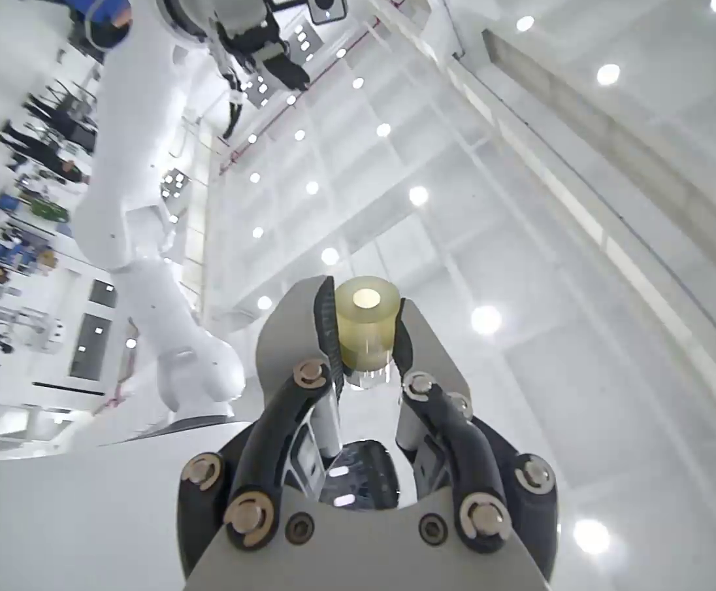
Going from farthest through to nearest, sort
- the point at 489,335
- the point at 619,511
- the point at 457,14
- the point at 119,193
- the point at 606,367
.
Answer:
1. the point at 457,14
2. the point at 489,335
3. the point at 606,367
4. the point at 619,511
5. the point at 119,193

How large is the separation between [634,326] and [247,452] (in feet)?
15.839

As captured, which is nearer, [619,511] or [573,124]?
[619,511]

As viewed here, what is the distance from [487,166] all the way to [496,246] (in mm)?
1469

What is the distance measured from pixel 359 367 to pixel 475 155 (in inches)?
235.79

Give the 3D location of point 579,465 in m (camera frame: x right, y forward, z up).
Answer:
(2.547, 3.311, -1.941)

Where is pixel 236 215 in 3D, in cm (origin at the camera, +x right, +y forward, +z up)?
(-274.1, 719.8, 180.7)

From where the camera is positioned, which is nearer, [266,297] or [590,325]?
[590,325]

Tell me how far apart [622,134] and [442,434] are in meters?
5.355

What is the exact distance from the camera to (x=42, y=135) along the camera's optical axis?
459.6 cm

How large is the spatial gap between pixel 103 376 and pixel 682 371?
380.50 inches

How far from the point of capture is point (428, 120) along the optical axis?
5.875m

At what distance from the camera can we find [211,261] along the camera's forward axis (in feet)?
22.842

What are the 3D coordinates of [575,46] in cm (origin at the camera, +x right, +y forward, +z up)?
(299.7, 410.7, 345.3)

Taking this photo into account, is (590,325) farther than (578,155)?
No

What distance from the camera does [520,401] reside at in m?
3.834

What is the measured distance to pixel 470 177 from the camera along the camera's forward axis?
5.287 meters

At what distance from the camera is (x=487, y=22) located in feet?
16.612

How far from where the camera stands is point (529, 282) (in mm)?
4309

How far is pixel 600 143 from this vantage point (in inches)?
162.42

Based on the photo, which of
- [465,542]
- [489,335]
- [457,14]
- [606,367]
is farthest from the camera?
[457,14]

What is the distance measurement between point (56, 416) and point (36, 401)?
54.8 cm

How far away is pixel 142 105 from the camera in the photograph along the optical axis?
37.2 cm
